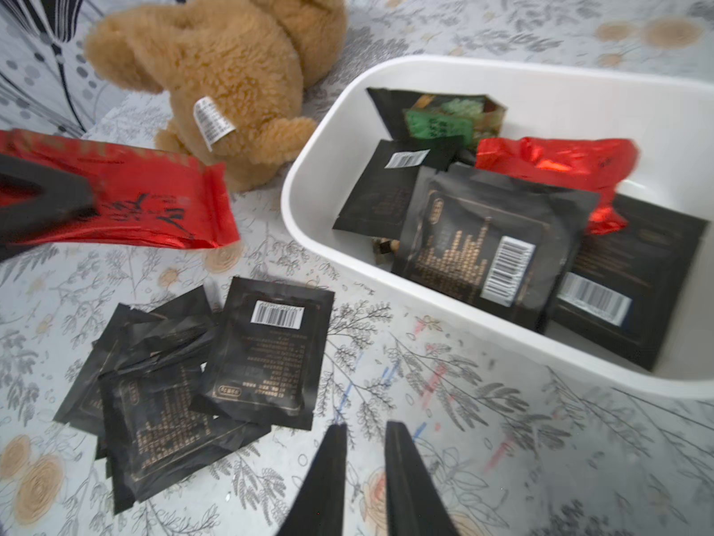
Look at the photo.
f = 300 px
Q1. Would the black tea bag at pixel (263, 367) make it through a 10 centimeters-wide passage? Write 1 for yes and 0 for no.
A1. 1

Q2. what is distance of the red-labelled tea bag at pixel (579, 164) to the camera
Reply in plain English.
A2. I'd say 17.0 centimeters.

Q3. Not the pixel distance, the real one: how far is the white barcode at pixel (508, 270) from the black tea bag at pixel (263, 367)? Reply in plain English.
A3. Straight line: 16.6 centimeters.

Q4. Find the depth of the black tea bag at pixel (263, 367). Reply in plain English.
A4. It's 20.5 centimeters away.

